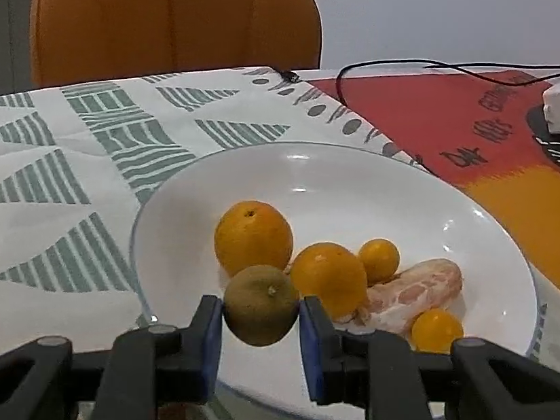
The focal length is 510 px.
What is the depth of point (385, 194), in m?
0.320
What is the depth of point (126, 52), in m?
0.698
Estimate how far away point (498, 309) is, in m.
0.238
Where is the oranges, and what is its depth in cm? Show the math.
Pixel: (253, 236)
Endpoints: (213, 242), (291, 231)
Span in pixels = sqrt((291 - 213)^2 + (242 - 231)^2) = 79 px
True span ≈ 4.0 cm
Distance from the camera = focal length * true span / span in pixels = 510 * 4.0 / 79 = 25.8 cm
